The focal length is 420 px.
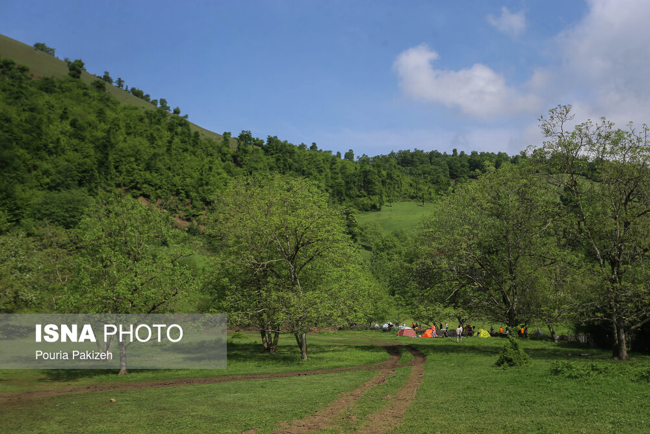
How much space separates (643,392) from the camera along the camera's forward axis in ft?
45.7

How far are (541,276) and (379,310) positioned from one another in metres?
31.0

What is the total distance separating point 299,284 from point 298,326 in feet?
10.3

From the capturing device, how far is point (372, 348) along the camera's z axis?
123ft

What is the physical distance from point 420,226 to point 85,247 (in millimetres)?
28275

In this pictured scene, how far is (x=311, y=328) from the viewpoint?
2930cm

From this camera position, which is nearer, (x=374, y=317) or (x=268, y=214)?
(x=268, y=214)

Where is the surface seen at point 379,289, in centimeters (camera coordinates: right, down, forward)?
(843, 1117, 6475)

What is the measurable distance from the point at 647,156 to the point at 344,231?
19739 millimetres

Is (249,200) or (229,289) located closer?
(229,289)

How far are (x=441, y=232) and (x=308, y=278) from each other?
37.3ft

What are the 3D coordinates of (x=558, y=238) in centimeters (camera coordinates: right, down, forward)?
(1632, 150, 2956)

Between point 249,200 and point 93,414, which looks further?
point 249,200

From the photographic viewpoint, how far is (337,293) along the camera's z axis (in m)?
29.9

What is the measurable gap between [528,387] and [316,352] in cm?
2049

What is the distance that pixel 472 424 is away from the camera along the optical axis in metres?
11.8

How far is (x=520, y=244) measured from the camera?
111 ft

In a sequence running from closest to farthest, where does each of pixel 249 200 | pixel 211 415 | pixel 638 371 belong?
pixel 211 415 → pixel 638 371 → pixel 249 200

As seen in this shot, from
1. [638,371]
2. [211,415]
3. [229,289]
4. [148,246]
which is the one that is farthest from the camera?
[229,289]

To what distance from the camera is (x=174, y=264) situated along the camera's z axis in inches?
1133

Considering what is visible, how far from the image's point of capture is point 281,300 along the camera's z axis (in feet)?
94.9

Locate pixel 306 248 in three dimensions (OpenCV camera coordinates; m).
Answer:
(-1.35, 2.28, 30.86)

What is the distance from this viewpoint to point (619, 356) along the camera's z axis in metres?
24.1
